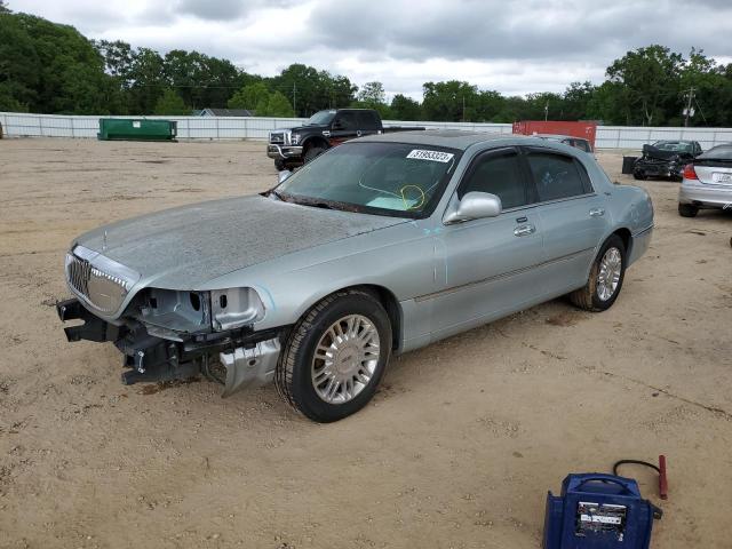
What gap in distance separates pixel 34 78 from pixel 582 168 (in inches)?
3127

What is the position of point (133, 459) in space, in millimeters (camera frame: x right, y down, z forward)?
(-1193, 947, 3178)

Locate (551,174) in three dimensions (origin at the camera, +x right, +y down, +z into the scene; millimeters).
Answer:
(1489, -802, 4969)

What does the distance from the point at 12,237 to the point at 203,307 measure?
6.48 metres

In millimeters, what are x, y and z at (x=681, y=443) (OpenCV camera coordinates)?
(1741, 932, 3426)

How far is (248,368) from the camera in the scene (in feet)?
10.2

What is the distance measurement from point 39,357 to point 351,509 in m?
2.75

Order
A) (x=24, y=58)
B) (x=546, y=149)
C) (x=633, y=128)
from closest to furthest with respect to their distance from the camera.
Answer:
(x=546, y=149) → (x=633, y=128) → (x=24, y=58)

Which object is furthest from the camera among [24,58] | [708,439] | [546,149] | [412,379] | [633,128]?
[24,58]

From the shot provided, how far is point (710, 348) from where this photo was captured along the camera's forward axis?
4.83 metres

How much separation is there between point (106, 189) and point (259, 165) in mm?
9130

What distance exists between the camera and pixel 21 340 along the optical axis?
183 inches

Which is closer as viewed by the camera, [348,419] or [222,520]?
[222,520]

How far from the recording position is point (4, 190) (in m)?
12.8

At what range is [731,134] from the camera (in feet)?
128

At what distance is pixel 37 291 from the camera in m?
5.84

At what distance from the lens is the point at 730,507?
2.87m

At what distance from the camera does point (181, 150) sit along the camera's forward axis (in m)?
30.3

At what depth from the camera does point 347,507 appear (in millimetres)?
2828

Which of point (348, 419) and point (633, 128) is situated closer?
point (348, 419)

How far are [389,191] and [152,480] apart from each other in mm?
2271

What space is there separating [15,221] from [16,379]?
6.35 m

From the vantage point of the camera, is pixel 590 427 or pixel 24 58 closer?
pixel 590 427
